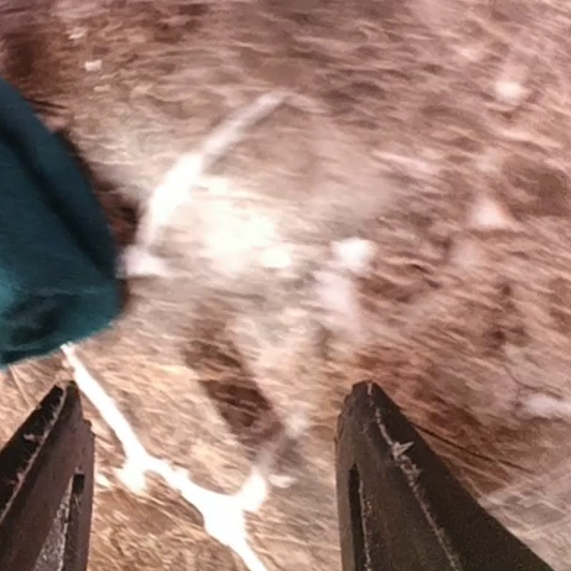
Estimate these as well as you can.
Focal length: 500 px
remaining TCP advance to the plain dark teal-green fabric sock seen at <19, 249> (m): 0.023
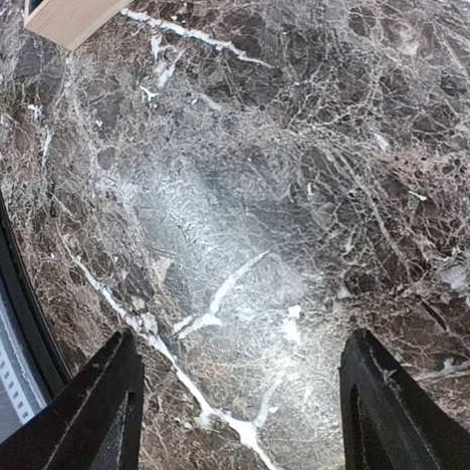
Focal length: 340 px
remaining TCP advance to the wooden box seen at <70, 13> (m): 0.207
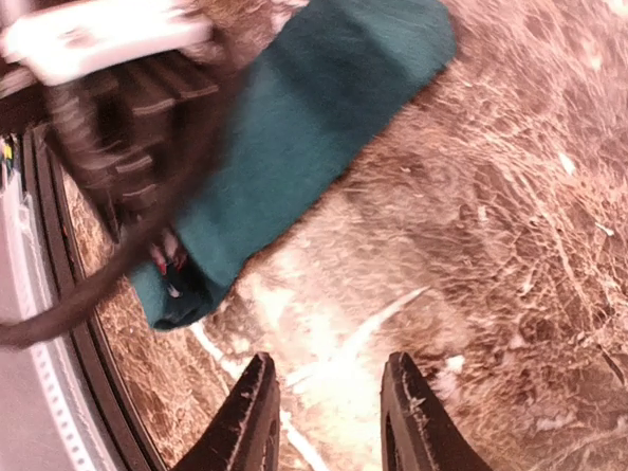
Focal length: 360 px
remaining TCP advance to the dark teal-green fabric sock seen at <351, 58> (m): 0.120
